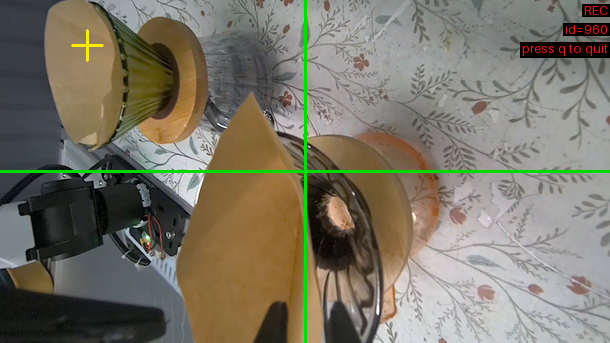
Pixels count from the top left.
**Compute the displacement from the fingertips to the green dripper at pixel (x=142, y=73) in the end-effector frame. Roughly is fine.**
Left by 11 cm, up by 3 cm, forward by 15 cm.

